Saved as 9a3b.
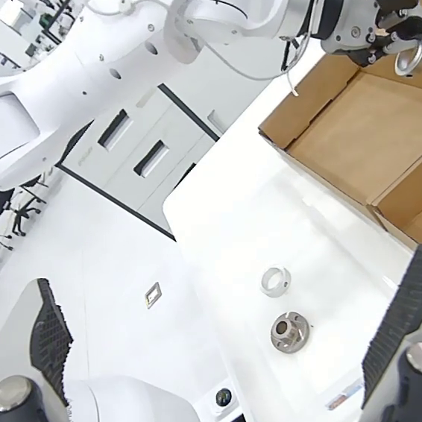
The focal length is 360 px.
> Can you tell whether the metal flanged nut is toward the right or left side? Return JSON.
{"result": "right"}
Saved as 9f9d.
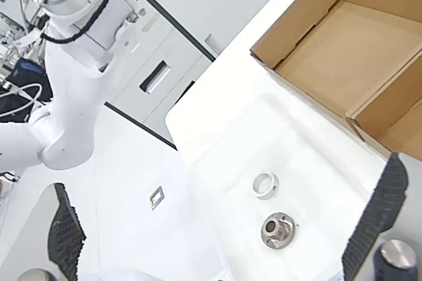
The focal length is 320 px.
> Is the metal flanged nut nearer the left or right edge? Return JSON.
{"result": "right"}
